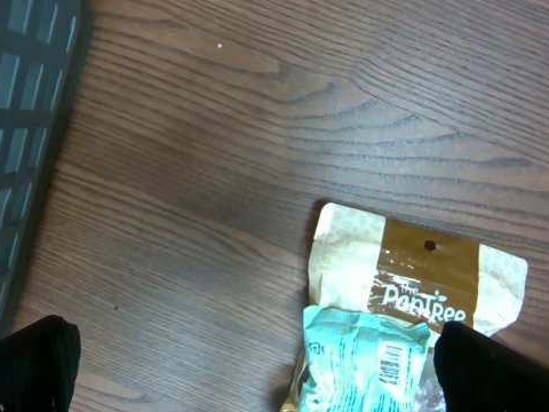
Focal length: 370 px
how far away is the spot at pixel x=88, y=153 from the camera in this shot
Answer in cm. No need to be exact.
27 centimeters

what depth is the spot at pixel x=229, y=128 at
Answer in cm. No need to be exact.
26 centimeters

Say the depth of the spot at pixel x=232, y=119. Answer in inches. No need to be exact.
10 inches

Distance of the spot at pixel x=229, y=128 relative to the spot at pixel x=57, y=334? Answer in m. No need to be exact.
0.20 meters

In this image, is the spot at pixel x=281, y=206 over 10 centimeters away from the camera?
yes

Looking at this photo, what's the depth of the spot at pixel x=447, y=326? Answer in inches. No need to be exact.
4 inches

